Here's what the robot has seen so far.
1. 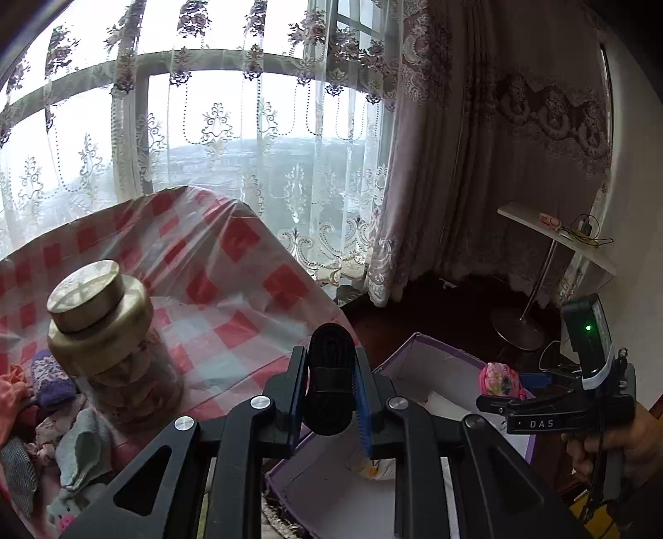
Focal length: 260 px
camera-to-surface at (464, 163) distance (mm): 1221
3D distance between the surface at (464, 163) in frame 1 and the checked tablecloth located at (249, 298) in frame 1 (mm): 1458
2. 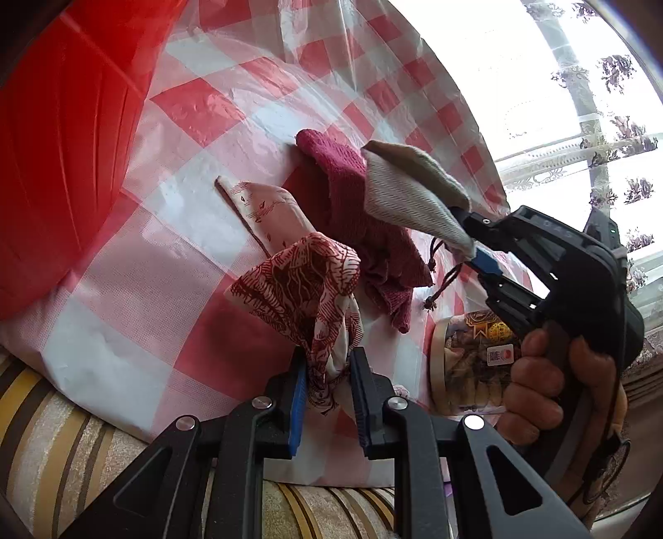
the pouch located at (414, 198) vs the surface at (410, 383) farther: surface at (410, 383)
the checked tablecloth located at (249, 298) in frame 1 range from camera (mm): 383
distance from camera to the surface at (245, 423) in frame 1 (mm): 62
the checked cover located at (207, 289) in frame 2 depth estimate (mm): 112
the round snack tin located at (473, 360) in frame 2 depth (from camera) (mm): 235
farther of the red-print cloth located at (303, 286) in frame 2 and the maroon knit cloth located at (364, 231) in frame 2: maroon knit cloth
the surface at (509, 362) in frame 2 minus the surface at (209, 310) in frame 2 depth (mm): 91
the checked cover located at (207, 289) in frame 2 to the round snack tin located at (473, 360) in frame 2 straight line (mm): 260
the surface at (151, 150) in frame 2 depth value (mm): 97
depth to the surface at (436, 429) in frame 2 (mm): 66
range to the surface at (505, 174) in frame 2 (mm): 504
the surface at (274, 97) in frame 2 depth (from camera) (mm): 181
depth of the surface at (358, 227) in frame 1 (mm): 1246
